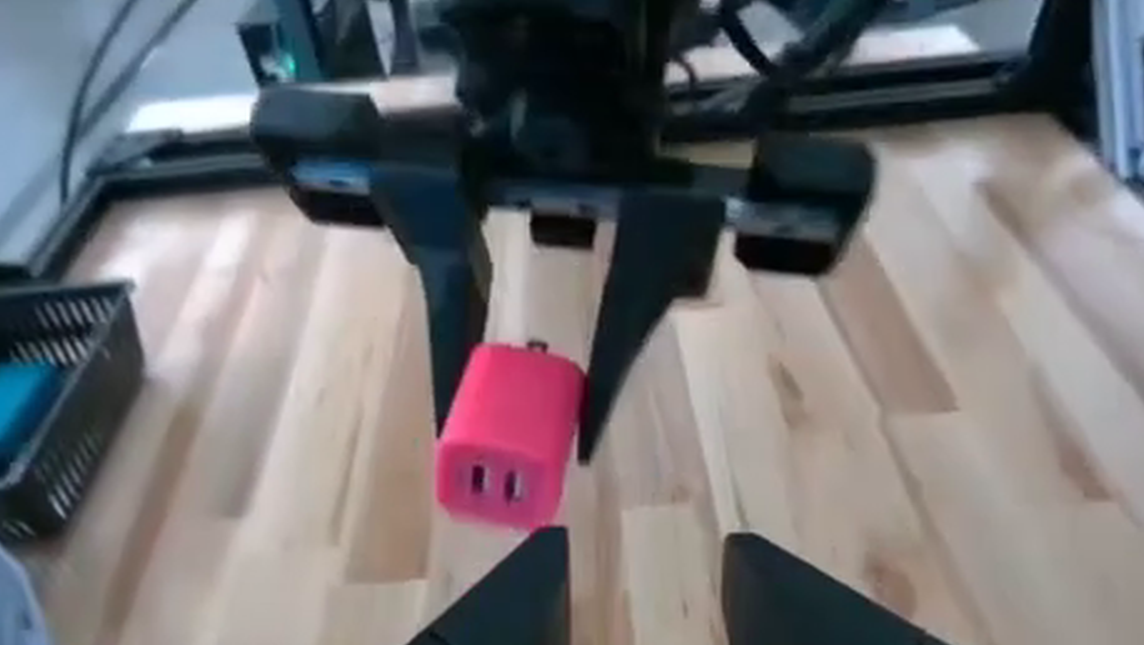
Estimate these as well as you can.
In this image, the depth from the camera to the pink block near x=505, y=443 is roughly 20.0 cm.
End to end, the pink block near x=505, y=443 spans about 4.9 cm.
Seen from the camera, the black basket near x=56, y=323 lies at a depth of 48.1 cm.
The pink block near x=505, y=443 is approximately 3.2 cm in width.
